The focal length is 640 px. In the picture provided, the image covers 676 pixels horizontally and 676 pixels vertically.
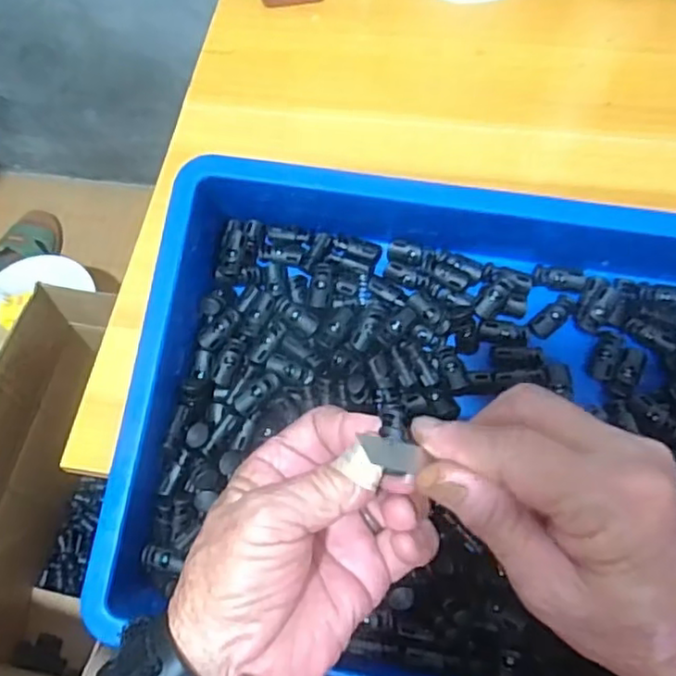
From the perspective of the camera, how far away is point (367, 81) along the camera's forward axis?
0.551 meters

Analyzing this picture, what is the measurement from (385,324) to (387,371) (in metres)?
0.026

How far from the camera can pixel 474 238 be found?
37.5 cm

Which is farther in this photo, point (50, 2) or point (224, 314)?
point (50, 2)

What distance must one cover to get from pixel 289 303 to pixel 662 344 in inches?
8.01

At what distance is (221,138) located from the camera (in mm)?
496

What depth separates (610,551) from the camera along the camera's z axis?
0.232m

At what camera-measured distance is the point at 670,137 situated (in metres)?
0.504

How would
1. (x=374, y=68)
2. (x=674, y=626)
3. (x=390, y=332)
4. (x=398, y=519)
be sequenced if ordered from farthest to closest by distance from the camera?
(x=374, y=68), (x=390, y=332), (x=398, y=519), (x=674, y=626)

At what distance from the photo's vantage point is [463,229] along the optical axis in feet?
1.223

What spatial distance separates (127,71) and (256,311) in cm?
67.9

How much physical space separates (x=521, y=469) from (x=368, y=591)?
0.095 meters

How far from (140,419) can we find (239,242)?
11.8 centimetres

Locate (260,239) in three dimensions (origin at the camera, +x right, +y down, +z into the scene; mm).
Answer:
(-47, -60, 383)

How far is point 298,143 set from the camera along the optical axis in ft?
1.651

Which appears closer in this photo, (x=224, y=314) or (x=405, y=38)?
(x=224, y=314)

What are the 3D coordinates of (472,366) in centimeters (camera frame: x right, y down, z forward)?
(7.6, 1.6, 37.3)

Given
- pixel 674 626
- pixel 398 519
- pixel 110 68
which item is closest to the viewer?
pixel 674 626

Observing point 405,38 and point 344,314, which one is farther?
point 405,38

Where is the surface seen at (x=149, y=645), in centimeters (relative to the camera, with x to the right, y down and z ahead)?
(-7.4, 11.9, 25.0)

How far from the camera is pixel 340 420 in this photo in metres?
0.298

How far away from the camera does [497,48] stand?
55.2 cm
